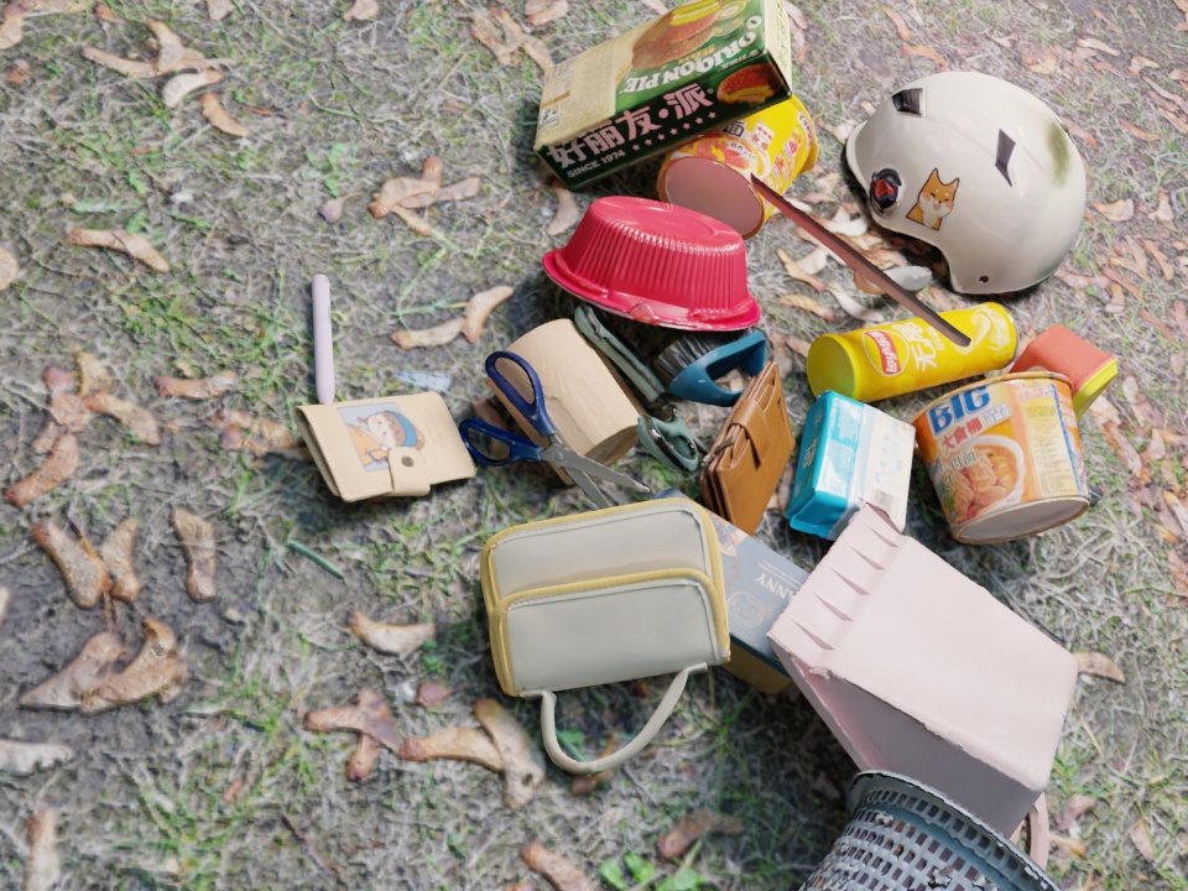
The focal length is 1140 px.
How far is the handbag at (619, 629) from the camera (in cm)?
78.0
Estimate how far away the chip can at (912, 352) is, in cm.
107.5
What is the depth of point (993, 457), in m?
0.943
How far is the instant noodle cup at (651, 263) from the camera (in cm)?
96.6
